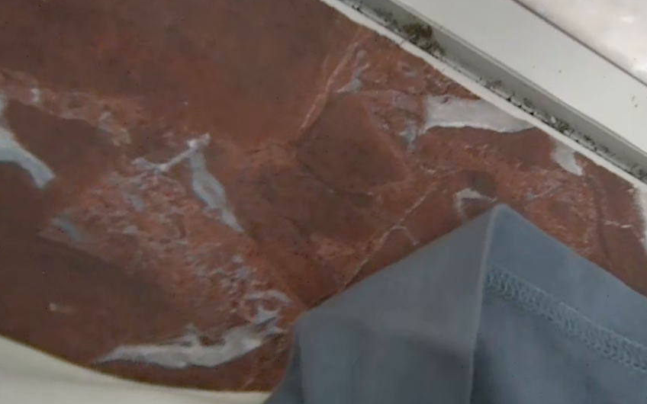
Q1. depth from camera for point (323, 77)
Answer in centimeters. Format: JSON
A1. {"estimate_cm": 13.3}

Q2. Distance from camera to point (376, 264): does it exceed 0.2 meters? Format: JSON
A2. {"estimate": false}

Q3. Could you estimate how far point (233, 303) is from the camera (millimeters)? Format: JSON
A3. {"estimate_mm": 128}

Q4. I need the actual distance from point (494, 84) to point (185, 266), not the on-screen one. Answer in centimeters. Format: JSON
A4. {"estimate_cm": 9.4}

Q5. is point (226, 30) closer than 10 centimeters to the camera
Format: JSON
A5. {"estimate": false}

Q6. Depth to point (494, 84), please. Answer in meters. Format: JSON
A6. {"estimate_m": 0.145}

